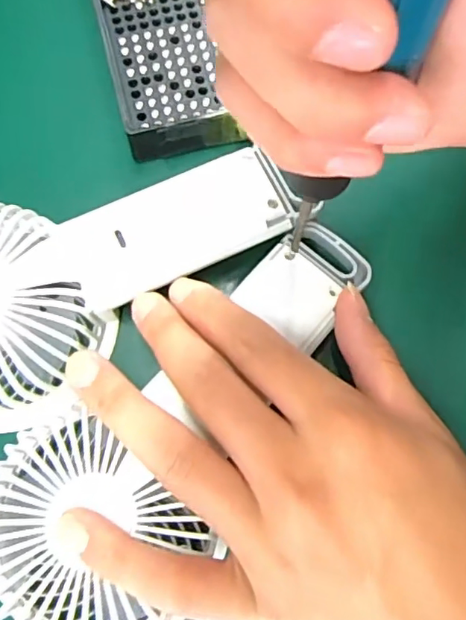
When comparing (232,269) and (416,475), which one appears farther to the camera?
(232,269)

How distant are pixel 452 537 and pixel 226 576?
6.9 centimetres

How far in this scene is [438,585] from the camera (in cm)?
15.7

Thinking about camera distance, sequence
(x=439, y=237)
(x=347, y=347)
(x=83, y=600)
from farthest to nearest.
(x=439, y=237), (x=347, y=347), (x=83, y=600)

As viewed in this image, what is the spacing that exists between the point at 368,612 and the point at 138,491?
80mm

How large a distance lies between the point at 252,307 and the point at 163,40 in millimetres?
141

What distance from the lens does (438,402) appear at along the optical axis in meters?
0.231

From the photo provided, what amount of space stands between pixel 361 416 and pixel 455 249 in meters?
0.107

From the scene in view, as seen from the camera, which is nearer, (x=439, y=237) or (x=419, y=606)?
(x=419, y=606)

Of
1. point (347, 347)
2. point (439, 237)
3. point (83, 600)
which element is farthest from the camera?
point (439, 237)

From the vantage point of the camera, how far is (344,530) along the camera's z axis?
0.530ft

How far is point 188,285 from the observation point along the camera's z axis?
0.216m

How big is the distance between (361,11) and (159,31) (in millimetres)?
195

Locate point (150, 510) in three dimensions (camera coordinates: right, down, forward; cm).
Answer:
(-2.7, 6.6, 18.6)

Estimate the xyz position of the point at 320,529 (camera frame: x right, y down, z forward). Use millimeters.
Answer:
(26, 64, 163)

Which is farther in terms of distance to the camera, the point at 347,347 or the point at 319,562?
the point at 347,347

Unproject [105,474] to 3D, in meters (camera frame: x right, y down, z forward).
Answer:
(-0.042, 0.054, 0.188)

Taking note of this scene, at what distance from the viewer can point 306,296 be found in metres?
0.218

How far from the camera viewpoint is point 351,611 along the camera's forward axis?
0.166m

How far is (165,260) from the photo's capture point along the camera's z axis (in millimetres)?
223

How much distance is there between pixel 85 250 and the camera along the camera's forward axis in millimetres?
215

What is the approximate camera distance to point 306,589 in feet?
0.550
